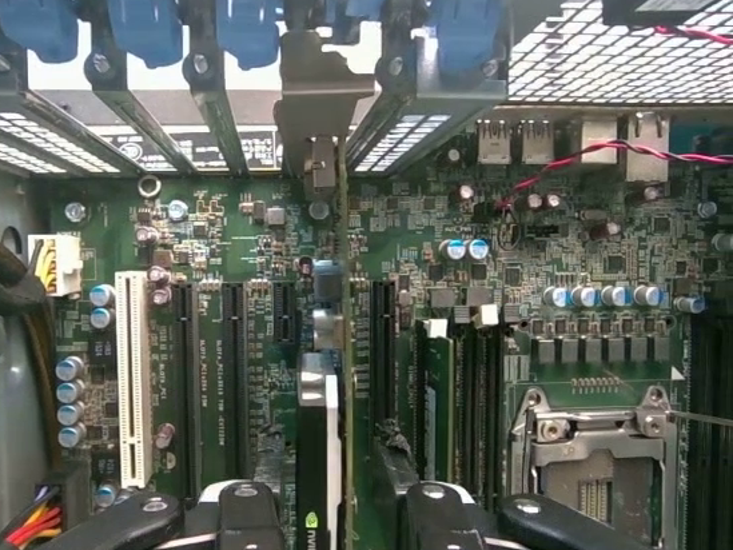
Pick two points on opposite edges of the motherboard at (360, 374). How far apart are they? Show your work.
Physical size ≈ 27.2 cm
Opposite edges: (57, 396), (690, 352)
Apparent size = sqrt((690 - 57)^2 + (396 - 352)^2) = 635 px
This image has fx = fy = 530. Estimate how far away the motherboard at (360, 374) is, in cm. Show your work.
Depth = focal length * physical size / apparent size = 530 * 27.2 / 635 = 22.7 cm
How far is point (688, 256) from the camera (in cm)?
22.9
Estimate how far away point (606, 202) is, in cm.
22.5
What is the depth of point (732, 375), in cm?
23.0
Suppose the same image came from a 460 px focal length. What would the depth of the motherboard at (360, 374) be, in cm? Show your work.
Depth = focal length * physical size / apparent size = 460 * 27.2 / 635 = 19.7 cm
